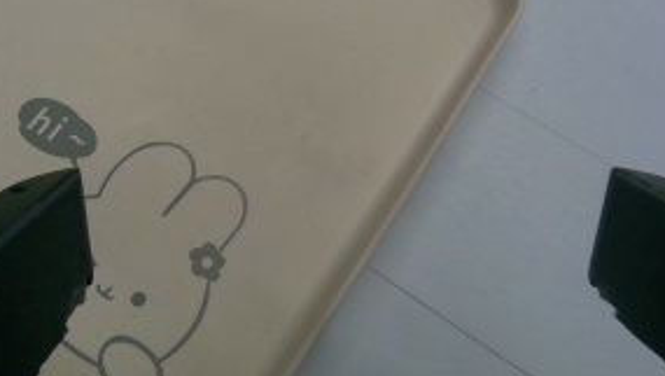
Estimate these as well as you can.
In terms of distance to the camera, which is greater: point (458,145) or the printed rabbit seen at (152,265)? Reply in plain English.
As for point (458,145) and the printed rabbit seen at (152,265), the farther away is point (458,145).
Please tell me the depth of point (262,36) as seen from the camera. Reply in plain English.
The camera is separated from point (262,36) by 0.204 m.
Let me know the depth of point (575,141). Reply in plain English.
The z-distance from the camera to point (575,141) is 0.215 m.
